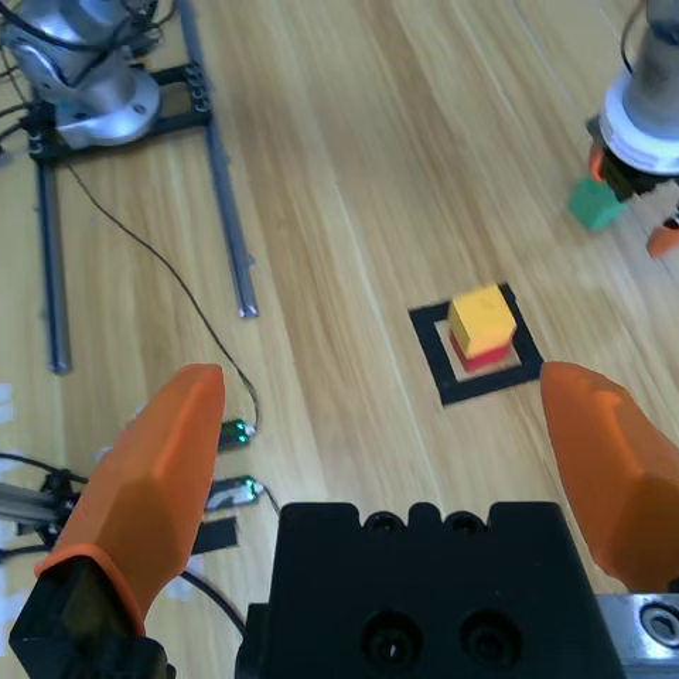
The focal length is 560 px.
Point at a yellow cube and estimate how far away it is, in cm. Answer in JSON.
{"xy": [483, 324], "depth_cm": 44.5}
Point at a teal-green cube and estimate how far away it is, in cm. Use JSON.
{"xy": [596, 205], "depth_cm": 53.1}
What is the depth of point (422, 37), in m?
0.676
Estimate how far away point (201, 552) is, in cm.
46.7
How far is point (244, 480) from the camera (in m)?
0.477
